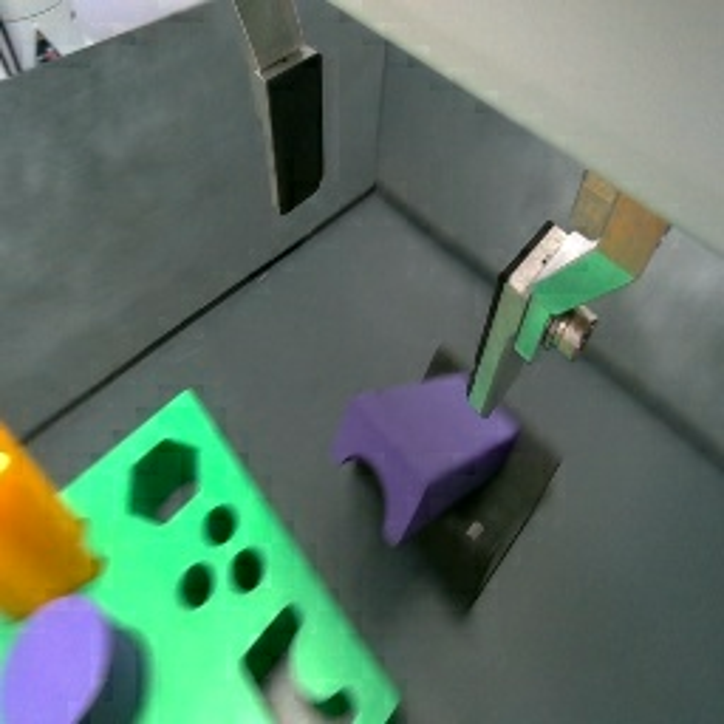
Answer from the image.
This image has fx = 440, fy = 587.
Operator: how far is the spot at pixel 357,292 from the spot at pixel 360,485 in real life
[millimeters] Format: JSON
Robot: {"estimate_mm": 172}
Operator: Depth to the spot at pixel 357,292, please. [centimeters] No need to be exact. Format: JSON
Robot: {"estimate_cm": 47}
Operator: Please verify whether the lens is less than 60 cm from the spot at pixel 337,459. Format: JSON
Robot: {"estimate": true}
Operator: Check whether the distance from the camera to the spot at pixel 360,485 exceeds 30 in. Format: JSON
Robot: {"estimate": false}
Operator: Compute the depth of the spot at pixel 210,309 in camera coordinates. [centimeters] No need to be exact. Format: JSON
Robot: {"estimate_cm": 46}
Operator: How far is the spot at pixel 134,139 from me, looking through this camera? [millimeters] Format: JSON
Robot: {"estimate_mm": 421}
